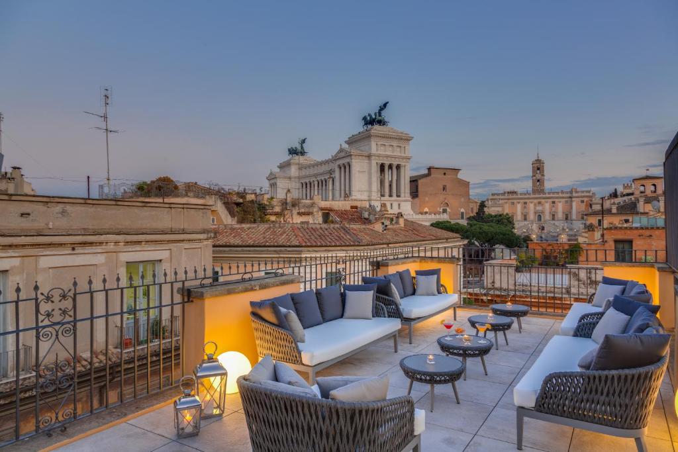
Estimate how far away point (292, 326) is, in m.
4.602
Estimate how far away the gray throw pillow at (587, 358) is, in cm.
332.6
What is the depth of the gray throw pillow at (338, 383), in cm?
264.5
